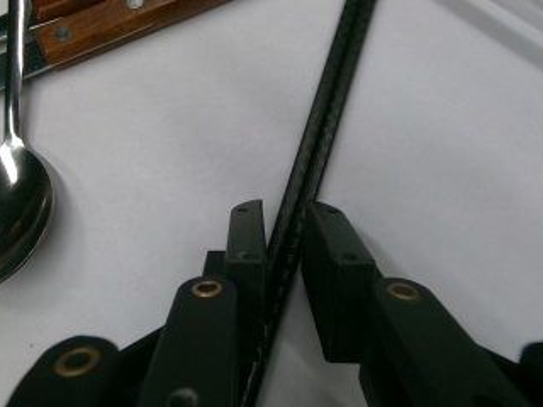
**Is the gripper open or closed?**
The gripper is partly open, with a narrow gap between its two fingers.

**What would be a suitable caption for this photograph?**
A black robotic gripper is positioned around a long, dark, slender object on a white surface, with a metal spoon and wooden-handled utensils nearby.

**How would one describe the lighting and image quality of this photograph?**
The lighting is somewhat dim and the image is slightly soft and grainy, although the main objects remain recognisable.

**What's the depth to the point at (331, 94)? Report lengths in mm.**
129

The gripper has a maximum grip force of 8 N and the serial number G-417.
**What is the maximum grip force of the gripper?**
The maximum grip force of the gripper is 8 N.

